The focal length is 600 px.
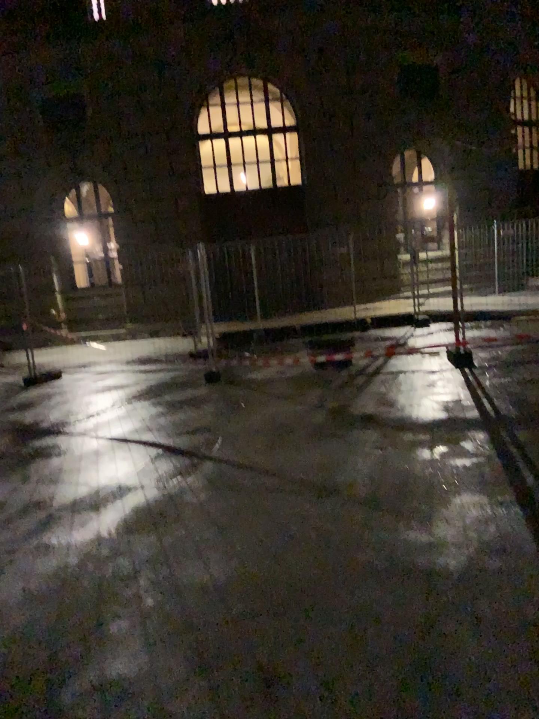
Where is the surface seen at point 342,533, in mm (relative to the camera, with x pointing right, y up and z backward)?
(411, -1007, -3314)

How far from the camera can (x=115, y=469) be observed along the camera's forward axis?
4.83 meters

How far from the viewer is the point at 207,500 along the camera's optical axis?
3990 millimetres

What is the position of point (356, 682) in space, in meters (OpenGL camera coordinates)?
(0.31, -1.15, -2.08)

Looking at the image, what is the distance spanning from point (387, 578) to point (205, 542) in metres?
1.08

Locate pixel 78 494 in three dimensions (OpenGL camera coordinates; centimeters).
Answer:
(-137, -103, -434)

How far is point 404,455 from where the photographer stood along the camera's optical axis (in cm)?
463

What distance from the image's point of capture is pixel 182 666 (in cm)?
224

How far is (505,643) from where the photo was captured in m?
2.23

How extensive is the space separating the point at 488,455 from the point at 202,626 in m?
2.74

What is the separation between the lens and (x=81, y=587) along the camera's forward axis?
9.77ft

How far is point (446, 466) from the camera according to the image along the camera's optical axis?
4.30 metres

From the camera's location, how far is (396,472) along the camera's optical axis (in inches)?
168

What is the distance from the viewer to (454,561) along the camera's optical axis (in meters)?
2.86

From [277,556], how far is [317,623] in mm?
663

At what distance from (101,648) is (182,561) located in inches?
29.9
